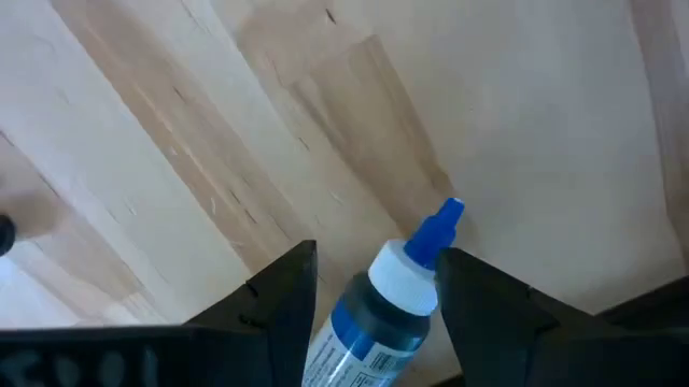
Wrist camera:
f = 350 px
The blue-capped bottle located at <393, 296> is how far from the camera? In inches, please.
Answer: 4.7 in
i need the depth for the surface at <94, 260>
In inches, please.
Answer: 5.7 in
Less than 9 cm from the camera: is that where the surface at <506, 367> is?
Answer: yes
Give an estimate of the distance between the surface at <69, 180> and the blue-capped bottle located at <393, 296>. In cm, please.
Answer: 13.1 cm
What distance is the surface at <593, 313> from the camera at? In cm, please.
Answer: 15.8 cm
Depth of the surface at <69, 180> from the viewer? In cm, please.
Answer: 13.4 cm
